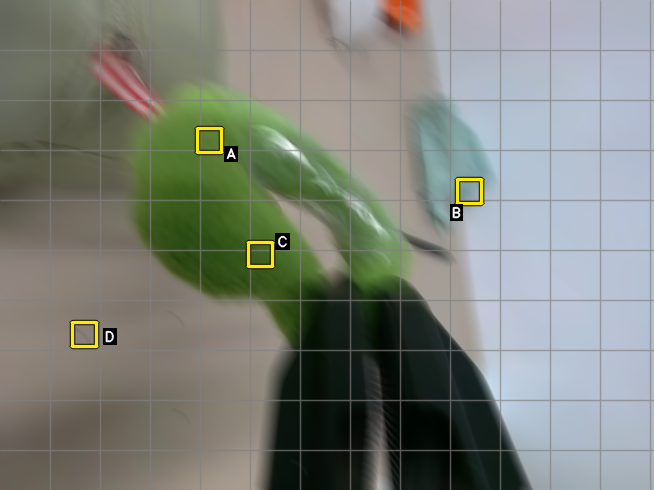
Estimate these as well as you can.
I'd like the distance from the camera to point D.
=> 8.1 inches
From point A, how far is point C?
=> 1.0 inches
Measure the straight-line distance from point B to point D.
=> 21.4 inches
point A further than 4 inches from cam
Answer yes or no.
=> no
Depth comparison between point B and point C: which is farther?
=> point B
